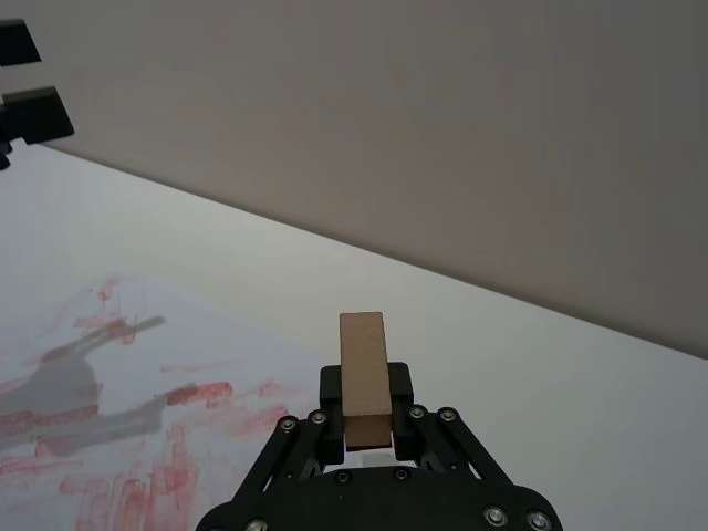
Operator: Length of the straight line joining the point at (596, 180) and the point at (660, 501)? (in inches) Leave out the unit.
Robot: 8.0
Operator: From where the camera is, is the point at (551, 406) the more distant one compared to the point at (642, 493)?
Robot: yes
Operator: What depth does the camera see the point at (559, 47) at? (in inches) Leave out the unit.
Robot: 10.9
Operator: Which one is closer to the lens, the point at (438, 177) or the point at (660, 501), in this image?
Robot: point at (660, 501)
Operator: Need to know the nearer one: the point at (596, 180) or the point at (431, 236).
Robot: point at (596, 180)
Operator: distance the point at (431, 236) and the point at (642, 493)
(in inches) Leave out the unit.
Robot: 9.5
